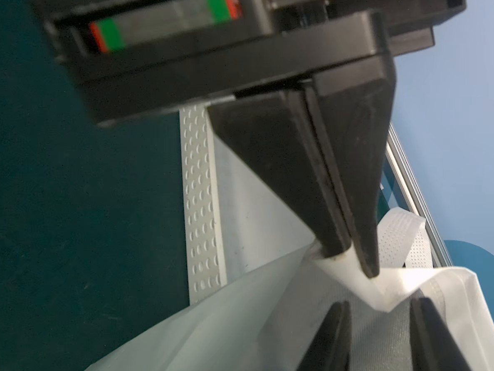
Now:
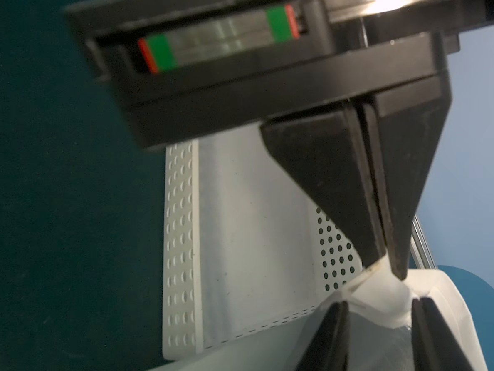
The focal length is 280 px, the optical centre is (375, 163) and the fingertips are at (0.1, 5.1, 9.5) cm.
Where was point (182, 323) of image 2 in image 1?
[206, 269]
